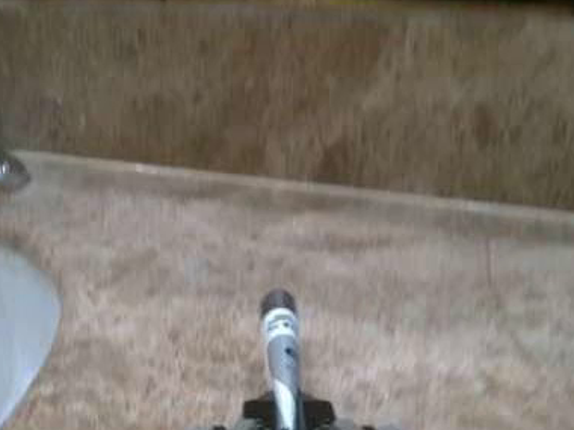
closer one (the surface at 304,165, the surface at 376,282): the surface at 376,282
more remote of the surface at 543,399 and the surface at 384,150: the surface at 384,150
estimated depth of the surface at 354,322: 313 mm
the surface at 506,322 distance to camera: 321 mm
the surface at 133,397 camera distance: 254 mm
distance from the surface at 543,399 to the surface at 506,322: 57 mm
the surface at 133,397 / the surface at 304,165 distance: 261 mm
